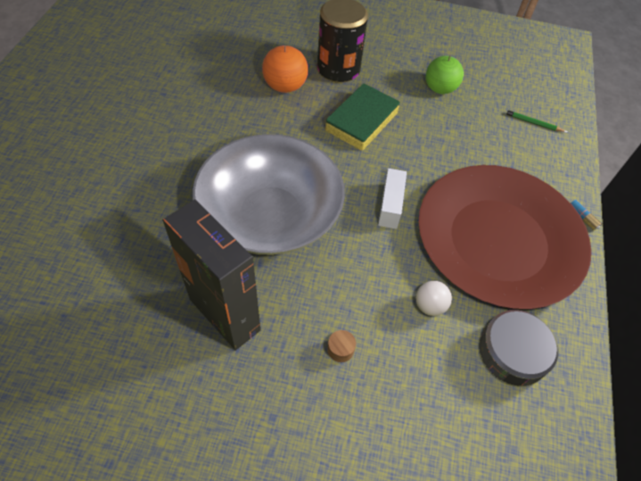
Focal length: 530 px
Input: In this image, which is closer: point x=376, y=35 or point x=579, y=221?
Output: point x=579, y=221
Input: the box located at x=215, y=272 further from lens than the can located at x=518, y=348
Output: no
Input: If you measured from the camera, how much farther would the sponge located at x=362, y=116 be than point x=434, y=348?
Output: about 178mm
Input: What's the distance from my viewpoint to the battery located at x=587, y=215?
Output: about 739mm
